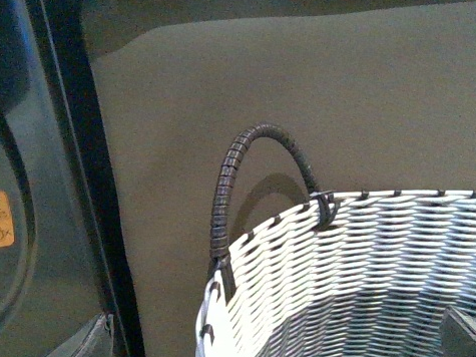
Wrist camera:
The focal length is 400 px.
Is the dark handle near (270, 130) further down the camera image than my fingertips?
no
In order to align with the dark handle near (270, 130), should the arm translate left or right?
right
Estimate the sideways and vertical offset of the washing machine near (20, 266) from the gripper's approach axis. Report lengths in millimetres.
left: 238 mm, down: 177 mm
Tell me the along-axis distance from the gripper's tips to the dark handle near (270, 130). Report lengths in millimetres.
225 mm
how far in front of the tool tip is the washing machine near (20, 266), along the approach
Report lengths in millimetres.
272 mm
